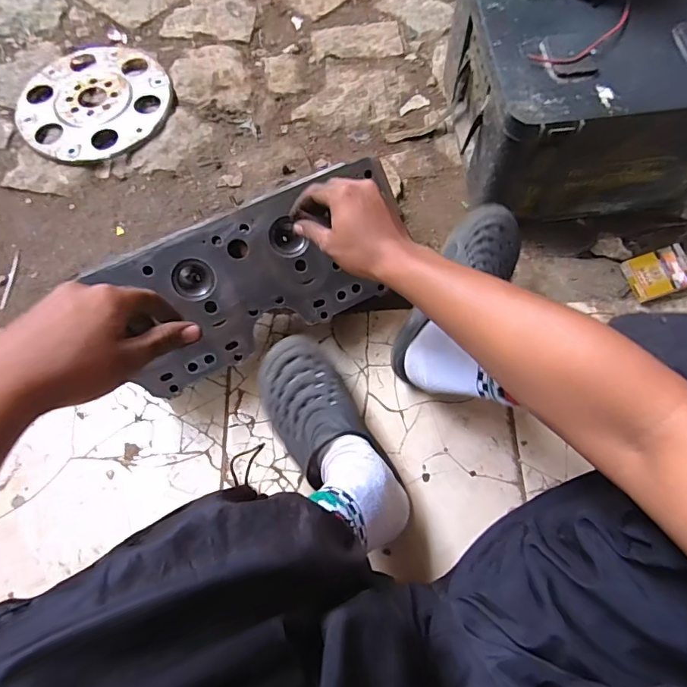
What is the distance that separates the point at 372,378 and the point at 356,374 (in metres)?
0.025

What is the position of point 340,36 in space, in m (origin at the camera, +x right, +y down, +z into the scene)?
(-0.001, -0.602, 0.885)

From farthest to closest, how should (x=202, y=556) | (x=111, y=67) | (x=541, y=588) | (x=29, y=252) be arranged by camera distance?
(x=111, y=67) > (x=29, y=252) > (x=541, y=588) > (x=202, y=556)

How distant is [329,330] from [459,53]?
0.496 meters

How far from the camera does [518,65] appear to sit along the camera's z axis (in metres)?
0.559

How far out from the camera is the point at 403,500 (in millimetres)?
543

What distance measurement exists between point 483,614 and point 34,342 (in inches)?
16.06

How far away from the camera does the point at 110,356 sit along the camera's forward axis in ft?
1.005

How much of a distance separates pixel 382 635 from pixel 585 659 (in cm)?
18.7

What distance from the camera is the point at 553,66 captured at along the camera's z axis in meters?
0.556

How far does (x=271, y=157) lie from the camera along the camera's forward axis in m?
0.793

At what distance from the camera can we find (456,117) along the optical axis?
795 mm

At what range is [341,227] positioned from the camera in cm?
44.4

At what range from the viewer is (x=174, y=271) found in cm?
56.3

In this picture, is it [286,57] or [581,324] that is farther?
[286,57]

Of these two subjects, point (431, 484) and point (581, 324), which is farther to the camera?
point (431, 484)

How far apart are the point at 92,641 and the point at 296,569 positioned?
0.371ft

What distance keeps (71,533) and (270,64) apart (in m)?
0.857

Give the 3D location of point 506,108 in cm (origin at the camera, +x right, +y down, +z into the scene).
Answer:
(20.4, -29.2, 54.8)

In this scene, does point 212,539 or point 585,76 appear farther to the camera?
point 585,76

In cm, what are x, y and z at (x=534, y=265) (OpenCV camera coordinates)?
(31.1, -12.6, 70.8)

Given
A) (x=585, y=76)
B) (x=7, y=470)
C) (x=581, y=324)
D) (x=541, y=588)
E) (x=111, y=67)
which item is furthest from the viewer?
(x=111, y=67)

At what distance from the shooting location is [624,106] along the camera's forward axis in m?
0.528
